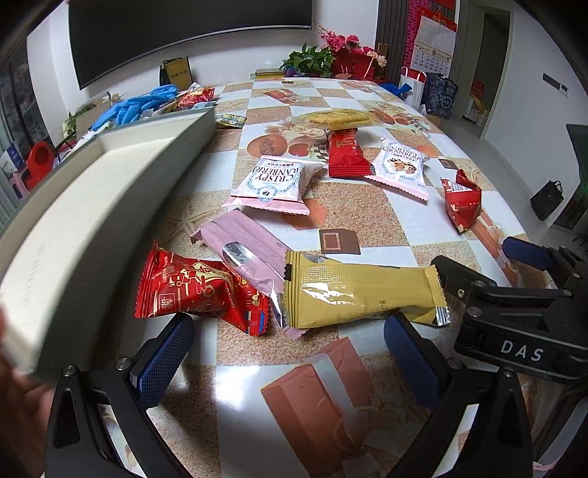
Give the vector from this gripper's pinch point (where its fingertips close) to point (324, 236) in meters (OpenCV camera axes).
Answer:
(0.024, -0.044, 0.013)

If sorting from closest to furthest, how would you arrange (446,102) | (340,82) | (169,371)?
1. (169,371)
2. (340,82)
3. (446,102)

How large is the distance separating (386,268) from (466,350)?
0.194ft

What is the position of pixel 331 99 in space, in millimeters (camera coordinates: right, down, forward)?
(73, -255, 316)

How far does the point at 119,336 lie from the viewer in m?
0.101

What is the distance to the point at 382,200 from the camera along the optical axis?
0.166 m

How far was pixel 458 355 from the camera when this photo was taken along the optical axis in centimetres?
9.4

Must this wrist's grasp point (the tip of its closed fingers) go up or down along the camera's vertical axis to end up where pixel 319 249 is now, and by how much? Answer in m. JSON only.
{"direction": "up", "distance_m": 0.036}

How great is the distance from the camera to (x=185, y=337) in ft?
0.312

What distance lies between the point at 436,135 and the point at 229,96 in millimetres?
358

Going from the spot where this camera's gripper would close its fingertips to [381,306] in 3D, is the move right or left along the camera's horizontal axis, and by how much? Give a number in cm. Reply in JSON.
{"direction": "right", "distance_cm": 4.4}

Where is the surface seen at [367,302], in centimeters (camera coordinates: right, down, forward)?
(3.6, 2.4, 9.8)

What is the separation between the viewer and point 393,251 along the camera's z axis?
0.451ft

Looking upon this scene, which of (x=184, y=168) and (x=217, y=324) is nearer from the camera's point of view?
(x=217, y=324)

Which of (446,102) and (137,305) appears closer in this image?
(137,305)

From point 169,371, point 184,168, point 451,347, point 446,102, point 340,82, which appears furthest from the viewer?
point 446,102

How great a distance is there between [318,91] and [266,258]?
389mm

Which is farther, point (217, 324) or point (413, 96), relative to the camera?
point (413, 96)

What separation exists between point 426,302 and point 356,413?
6.6cm

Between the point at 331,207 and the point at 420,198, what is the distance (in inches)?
3.37

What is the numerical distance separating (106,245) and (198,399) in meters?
0.096

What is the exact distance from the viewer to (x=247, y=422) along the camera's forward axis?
0.081 m

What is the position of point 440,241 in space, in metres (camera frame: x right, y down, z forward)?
(0.115, -0.007, 0.143)

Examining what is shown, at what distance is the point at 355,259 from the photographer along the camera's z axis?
0.439ft

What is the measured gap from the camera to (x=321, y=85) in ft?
1.222

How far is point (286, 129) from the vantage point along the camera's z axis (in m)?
0.234

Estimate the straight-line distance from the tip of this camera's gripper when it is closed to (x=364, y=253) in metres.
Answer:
0.059
